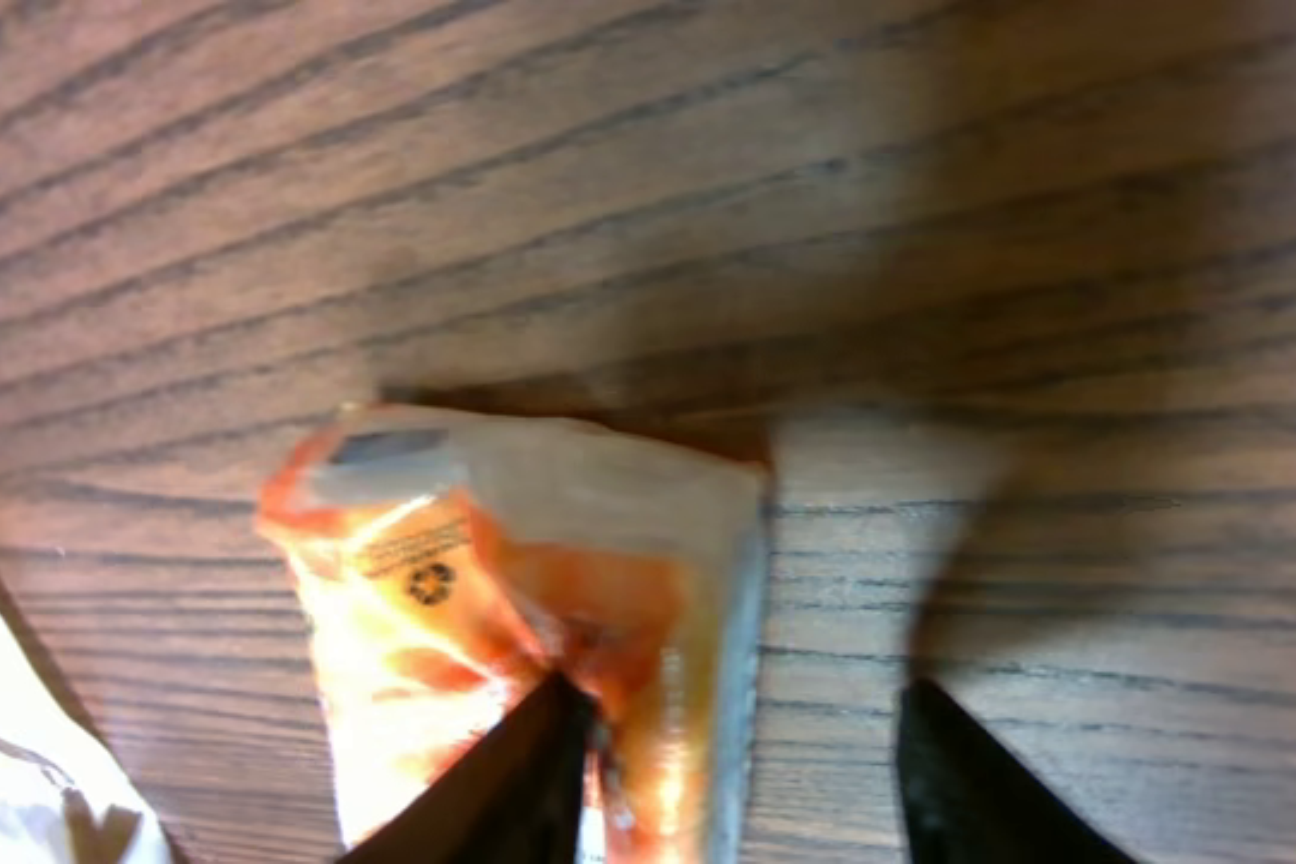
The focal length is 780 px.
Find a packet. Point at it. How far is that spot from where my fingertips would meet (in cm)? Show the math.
Where the fingertips would meet: pixel (747, 714), depth ≈ 9.5 cm
Packet: pixel (512, 548), depth ≈ 8.3 cm
Ahead = object depth - fingertip depth = 8.3 - 9.5 = -1.2 cm
Right of the fingertips ≈ -2.5 cm
Down from the fingertips ≈ -2.2 cm
Distance = √(ahead² + right² + down²) = √((-1.2)² + (-2.5)² + (-2.2)²) = 3.5 cm
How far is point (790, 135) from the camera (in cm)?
7.3
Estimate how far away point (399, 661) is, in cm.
9.3
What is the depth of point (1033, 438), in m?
0.08
